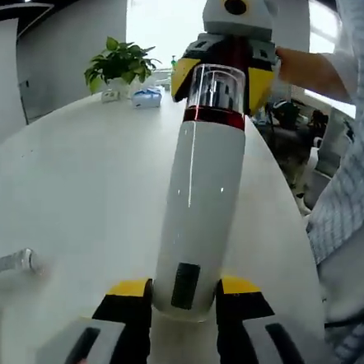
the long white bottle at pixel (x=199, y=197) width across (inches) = 1.4
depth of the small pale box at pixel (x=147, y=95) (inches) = 21.1
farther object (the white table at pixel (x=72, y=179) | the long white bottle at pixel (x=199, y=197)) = white table
